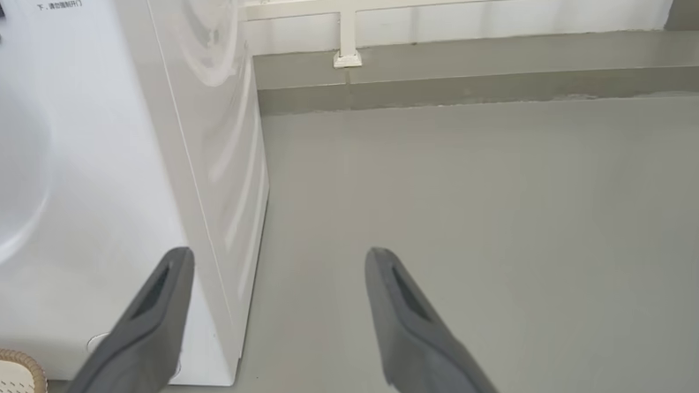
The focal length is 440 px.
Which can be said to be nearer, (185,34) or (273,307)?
(185,34)

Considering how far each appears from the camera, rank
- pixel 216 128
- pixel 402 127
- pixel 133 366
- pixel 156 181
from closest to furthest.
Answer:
pixel 133 366
pixel 156 181
pixel 216 128
pixel 402 127

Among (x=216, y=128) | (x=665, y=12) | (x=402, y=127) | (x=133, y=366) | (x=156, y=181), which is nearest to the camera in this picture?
(x=133, y=366)

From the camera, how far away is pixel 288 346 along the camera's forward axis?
561 millimetres

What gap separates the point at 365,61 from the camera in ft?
3.674

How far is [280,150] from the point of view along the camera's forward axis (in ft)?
3.051

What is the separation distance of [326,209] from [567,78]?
64.5cm

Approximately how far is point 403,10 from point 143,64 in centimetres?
100.8

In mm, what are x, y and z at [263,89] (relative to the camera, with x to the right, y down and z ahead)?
(-201, -251, 1007)

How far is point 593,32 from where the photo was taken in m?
1.230

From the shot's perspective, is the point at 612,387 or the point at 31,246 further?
the point at 612,387

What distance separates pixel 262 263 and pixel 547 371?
38.9cm

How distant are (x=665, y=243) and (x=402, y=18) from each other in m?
0.761

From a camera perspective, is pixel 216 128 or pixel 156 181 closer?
pixel 156 181

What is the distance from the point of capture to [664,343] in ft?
1.915

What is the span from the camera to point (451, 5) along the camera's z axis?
45.54 inches

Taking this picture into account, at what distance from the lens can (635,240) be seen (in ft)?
2.369

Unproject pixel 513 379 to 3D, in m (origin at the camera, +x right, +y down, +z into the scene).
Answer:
(0.183, 0.209, 0.542)

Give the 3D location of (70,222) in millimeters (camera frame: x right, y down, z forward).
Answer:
(-227, 22, 324)

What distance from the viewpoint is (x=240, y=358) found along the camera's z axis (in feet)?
1.694

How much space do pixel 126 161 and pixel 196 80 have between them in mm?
111

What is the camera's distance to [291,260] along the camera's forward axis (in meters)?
0.678

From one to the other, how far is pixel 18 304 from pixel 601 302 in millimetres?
698
